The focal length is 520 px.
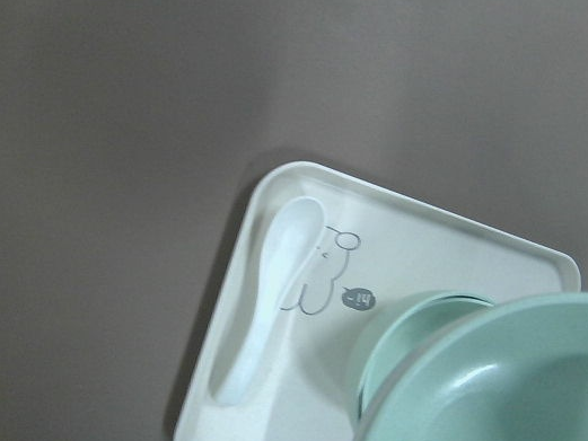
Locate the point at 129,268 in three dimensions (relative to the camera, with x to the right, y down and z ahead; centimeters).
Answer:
(-9.7, 2.9, 31.0)

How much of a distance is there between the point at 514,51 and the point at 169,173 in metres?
0.274

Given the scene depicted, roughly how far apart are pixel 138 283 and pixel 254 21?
17.2 cm

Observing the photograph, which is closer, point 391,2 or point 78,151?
point 78,151

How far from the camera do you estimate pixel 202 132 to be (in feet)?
1.042

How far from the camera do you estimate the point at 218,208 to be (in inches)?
12.85

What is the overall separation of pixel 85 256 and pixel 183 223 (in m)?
0.058

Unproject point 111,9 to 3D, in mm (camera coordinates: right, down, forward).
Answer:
(-99, -114, 291)

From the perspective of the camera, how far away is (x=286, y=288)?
336 millimetres

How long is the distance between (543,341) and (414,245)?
0.635 ft

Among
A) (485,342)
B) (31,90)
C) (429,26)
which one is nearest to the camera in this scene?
(485,342)

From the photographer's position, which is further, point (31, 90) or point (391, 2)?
point (391, 2)

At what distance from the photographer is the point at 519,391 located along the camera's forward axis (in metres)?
0.202

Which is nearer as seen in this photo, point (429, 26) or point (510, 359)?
point (510, 359)

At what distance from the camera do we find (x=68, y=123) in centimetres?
29.0

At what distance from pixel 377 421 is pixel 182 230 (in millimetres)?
184

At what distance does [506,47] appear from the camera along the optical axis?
0.397 m

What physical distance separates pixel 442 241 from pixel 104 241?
0.239 m

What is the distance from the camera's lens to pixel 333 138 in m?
0.351

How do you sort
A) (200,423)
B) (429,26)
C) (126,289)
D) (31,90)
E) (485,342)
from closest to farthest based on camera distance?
(485,342)
(31,90)
(126,289)
(200,423)
(429,26)

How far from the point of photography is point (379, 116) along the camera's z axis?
36.3 cm

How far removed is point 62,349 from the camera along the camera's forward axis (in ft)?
0.989

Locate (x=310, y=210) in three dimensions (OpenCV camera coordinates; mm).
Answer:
(11, -6, 327)
